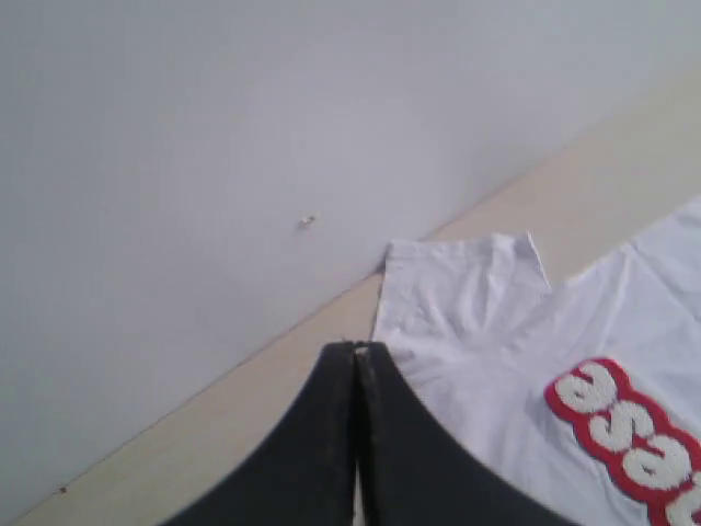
Of two statements, 'the red logo is left of the centre' and 'the red logo is right of the centre', which is true, the second or the first? Answer: The second.
Once the photo is flipped left to right, which side of the frame holds the red logo, right or left? Answer: Left.
Does the right side of the frame lie nearer to the white T-shirt at (565, 384) than the left side does? Answer: Yes.
Which half of the picture (right or left) would you mask so that the part of the white T-shirt at (565, 384) disappears? Answer: Right.
